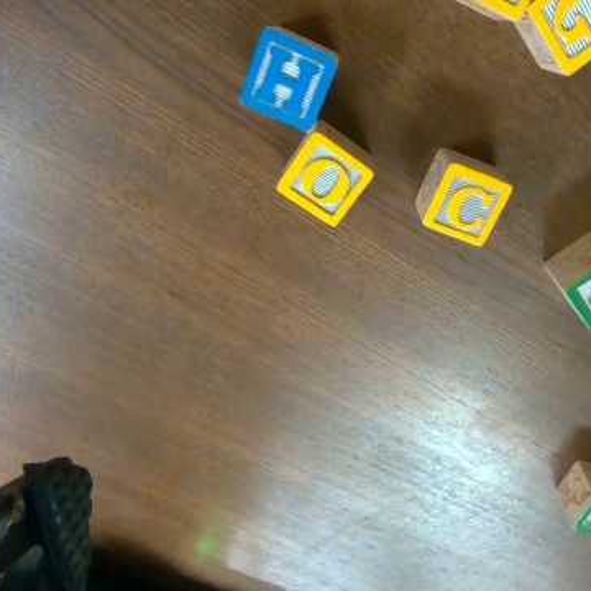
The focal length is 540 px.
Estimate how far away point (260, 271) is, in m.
0.274
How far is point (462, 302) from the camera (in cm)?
28.3
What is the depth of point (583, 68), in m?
0.228
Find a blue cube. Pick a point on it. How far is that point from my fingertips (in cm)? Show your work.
Where the fingertips would meet: at (347, 485), depth ≈ 9.5 cm
Blue cube: at (294, 64), depth ≈ 20.0 cm
Forward = object depth − fingertip depth = 20.0 − 9.5 = 10.5 cm
Right of the fingertips ≈ -2.1 cm
Down from the fingertips ≈ -12.1 cm
Distance = √(forward² + right² + down²) = √(10.5² + (-2.1)² + (-12.1)²) = 16.2 cm
